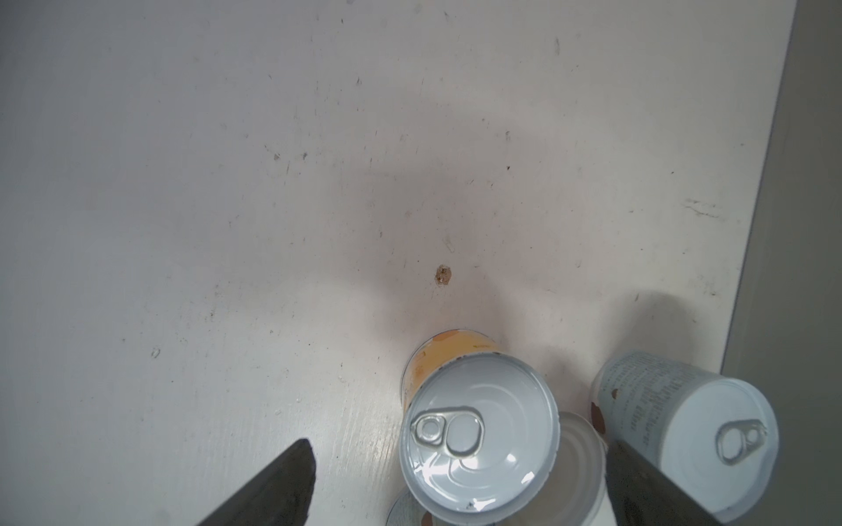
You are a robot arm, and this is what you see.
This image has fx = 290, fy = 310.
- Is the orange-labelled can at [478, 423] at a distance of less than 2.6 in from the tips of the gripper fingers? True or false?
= true
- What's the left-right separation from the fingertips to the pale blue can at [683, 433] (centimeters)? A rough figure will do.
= right: 12
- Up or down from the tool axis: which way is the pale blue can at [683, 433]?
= down
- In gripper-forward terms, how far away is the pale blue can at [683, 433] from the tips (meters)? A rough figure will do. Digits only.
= 0.04
